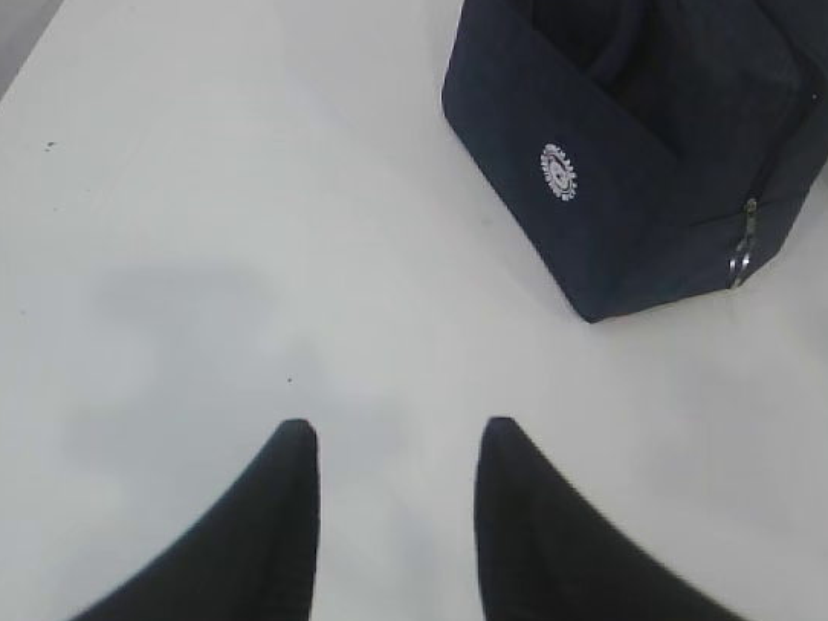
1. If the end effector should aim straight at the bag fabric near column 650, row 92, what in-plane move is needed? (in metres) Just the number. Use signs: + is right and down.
0.104, -0.032
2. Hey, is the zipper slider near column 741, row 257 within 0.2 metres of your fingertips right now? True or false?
false
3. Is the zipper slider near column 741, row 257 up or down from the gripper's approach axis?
down
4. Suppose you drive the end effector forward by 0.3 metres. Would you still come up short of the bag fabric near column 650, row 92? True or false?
false
